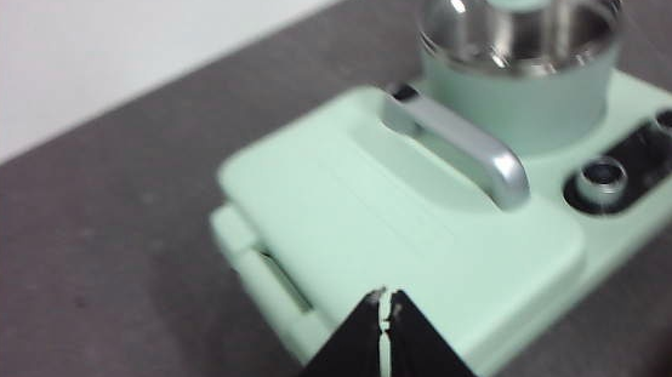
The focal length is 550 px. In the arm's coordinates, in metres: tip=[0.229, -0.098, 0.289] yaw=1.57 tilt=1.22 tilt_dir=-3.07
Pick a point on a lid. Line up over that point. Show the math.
Lid: at (519, 18)
Spot straight below the gripper: below the image
Gap right in the image ≈ 0.084 m
Gap up in the image ≈ 0.334 m
Image right, in the arm's axes = (cos(yaw), sin(yaw)) = (cos(1.57), sin(1.57)) = (0.001, 1.000)
Image up, in the arm's axes = (-sin(yaw), cos(yaw)) = (-1.000, 0.001)
Move = gap right * image right + gap up * image up = 0.084 * (0.001, 1.000) + 0.334 * (-1.000, 0.001) = (-0.334, 0.084) m
Target = tip + move = (0.229, -0.098) + (-0.334, 0.084) = (-0.105, -0.014) m
Distance to move = sqrt((-0.334)^2 + 0.084^2) = 0.344 m
Already lined up (within 0.02 m)? 0.344 >= 0.02, so no
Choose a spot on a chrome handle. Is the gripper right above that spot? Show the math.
Chrome handle: at (409, 113)
Spot straight below the gripper: below the image
Gap right in the image ≈ -0.010 m
Gap up in the image ≈ 0.261 m
Image right, in the arm's axes = (cos(yaw), sin(yaw)) = (cos(1.57), sin(1.57)) = (0.001, 1.000)
Image up, in the arm's axes = (-sin(yaw), cos(yaw)) = (-1.000, 0.001)
Move = gap right * image right + gap up * image up = -0.010 * (0.001, 1.000) + 0.261 * (-1.000, 0.001) = (-0.261, -0.010) m
Target = tip + move = (0.229, -0.098) + (-0.261, -0.010) = (-0.032, -0.108) m
Distance to move = sqrt((-0.261)^2 + (-0.010)^2) = 0.261 m
Lined up (within 0.02 m)? 0.261 >= 0.02, so no
